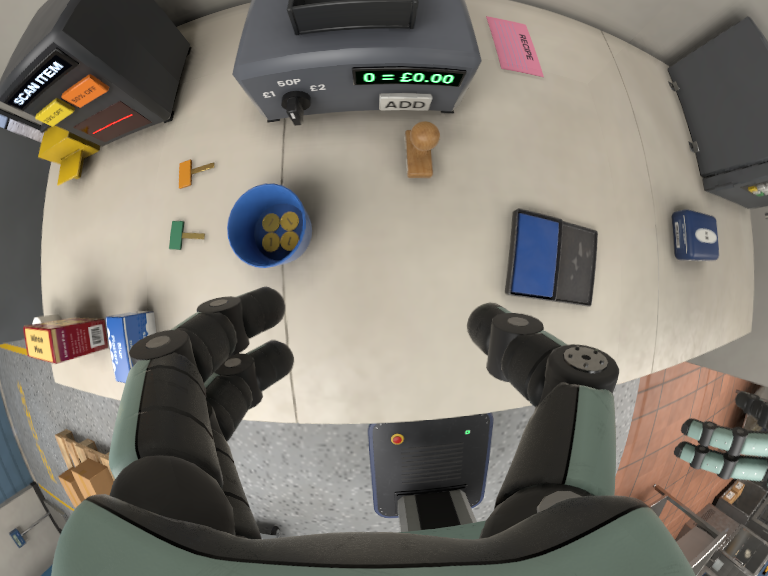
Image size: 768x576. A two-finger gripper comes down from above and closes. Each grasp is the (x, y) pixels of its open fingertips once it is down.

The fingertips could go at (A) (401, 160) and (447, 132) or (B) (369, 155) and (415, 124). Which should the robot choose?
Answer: A

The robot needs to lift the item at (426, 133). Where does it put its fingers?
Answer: [[400, 135], [444, 151]]

